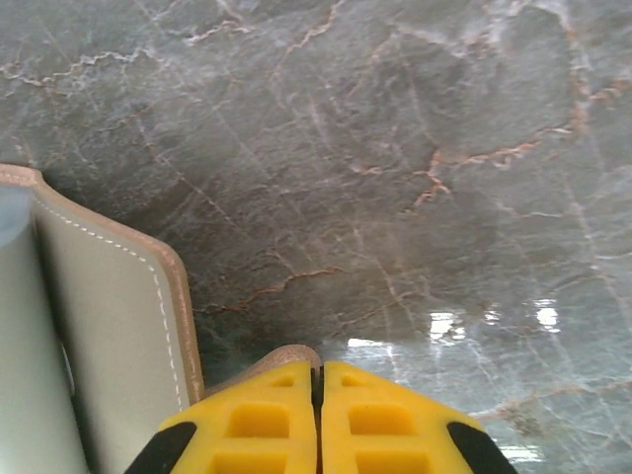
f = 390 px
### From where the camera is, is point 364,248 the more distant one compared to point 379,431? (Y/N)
Y

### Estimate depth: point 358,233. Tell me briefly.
The camera sees point 358,233 at a depth of 96 millimeters.

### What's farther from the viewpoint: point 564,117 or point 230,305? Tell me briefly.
Between point 564,117 and point 230,305, the more distant from the lens is point 230,305.

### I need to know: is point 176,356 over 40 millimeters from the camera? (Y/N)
Y

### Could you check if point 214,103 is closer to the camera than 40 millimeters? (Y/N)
N

